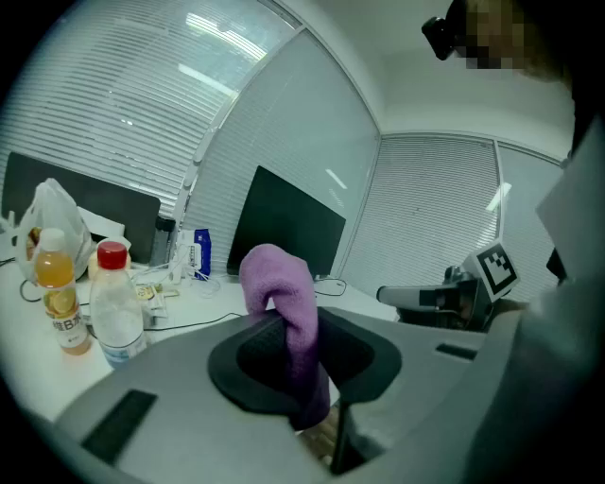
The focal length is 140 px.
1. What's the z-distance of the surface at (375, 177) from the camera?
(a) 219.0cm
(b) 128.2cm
b
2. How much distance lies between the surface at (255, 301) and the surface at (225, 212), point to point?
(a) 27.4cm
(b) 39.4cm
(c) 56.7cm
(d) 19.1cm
c
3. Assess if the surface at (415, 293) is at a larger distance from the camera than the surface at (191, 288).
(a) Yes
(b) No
b
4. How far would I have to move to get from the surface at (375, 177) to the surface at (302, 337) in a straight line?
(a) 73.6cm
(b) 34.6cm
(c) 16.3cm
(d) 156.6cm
d
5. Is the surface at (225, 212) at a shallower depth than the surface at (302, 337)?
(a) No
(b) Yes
a
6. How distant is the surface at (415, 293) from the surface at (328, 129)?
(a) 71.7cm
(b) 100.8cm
b
